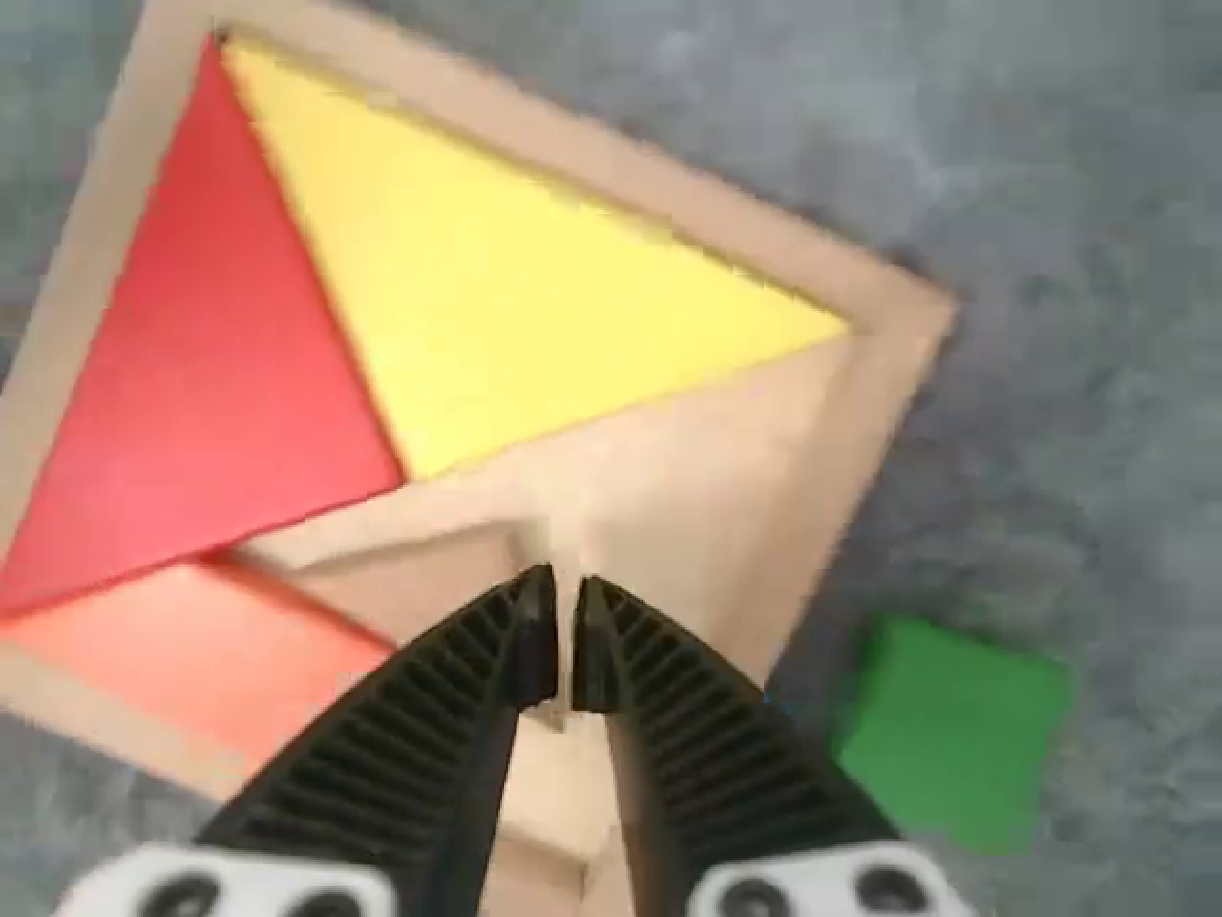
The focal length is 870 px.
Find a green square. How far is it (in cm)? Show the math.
Location: (949, 732)
Edges: (921, 831), (980, 640)
Size in the image = √((980 - 921)² + (831 - 640)²) = 200 px
Physical size ≈ 3.4 cm
Distance = focal length × physical size / size in the image = 870 × 3.4 / 200 = 14.8 cm
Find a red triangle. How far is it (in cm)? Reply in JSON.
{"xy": [212, 363], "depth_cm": 13.1}
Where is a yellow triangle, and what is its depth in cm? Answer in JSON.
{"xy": [518, 316], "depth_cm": 13.2}
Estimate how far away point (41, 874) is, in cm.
14.7
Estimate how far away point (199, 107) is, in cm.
12.6
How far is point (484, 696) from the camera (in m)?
0.100
